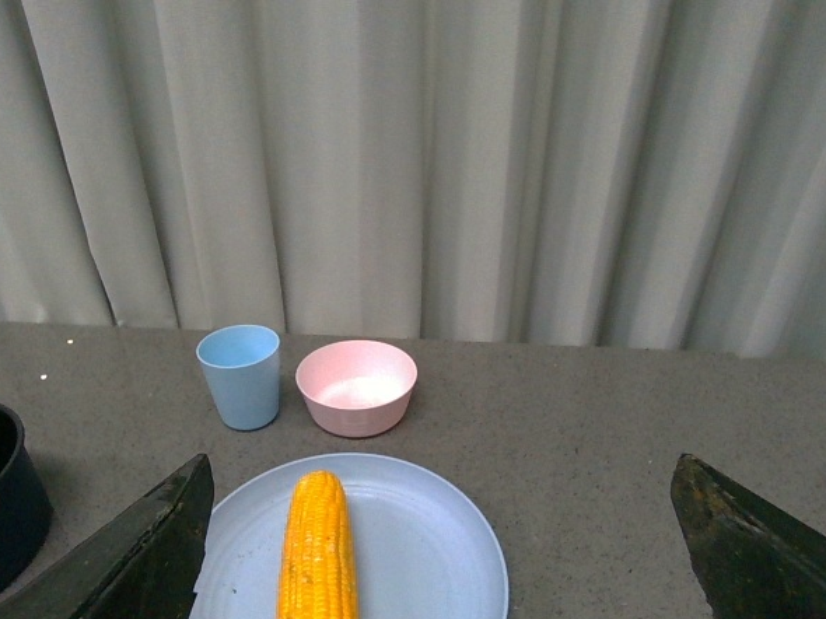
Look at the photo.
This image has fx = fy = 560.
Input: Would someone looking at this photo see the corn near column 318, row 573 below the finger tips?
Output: Yes.
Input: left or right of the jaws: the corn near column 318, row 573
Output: left
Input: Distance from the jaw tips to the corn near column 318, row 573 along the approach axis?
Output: Around 15.2cm to go.
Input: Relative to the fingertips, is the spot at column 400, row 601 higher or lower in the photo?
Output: In the photo, the spot at column 400, row 601 appears lower than the fingertips.
